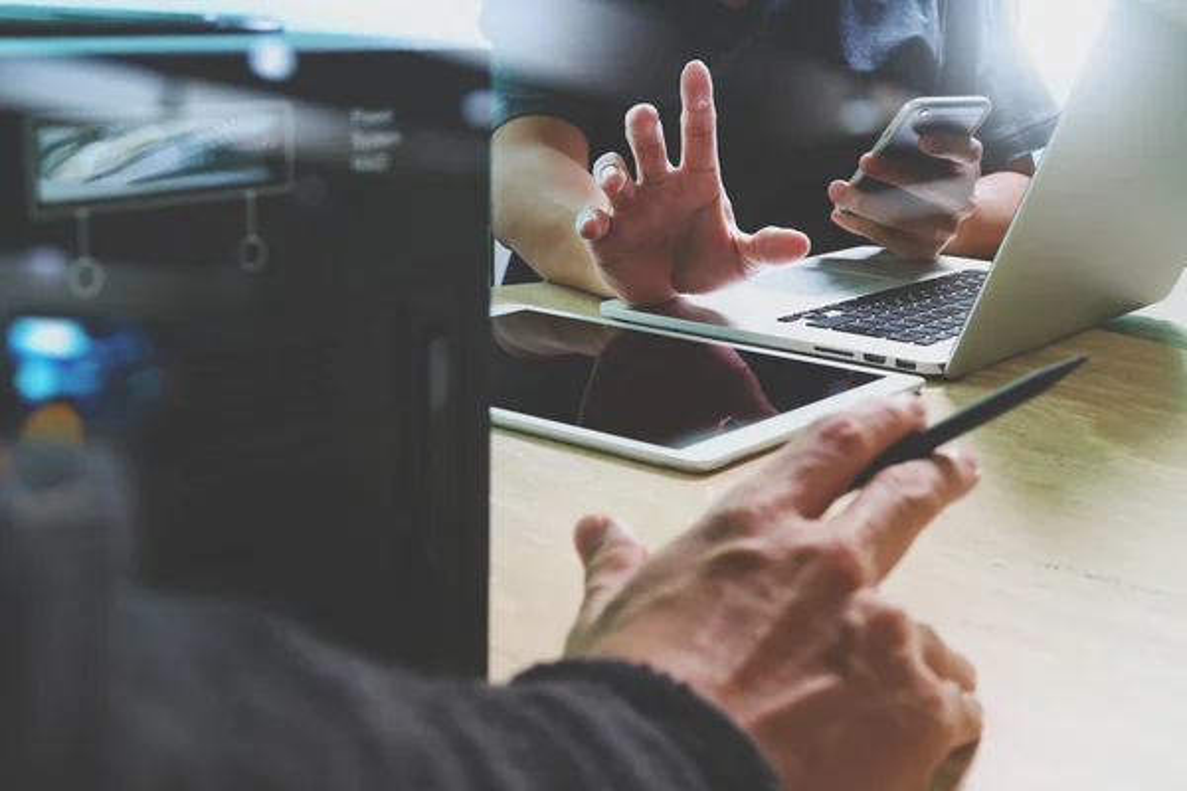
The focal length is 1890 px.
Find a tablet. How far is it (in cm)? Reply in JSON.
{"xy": [661, 388], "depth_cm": 96.3}
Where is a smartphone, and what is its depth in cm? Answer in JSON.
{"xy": [924, 125], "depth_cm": 121.5}
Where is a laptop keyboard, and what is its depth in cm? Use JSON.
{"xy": [905, 311], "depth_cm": 111.6}
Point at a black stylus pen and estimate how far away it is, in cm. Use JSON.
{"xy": [970, 418], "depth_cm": 73.0}
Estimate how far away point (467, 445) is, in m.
0.663
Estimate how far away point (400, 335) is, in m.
0.642
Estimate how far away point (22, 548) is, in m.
0.549
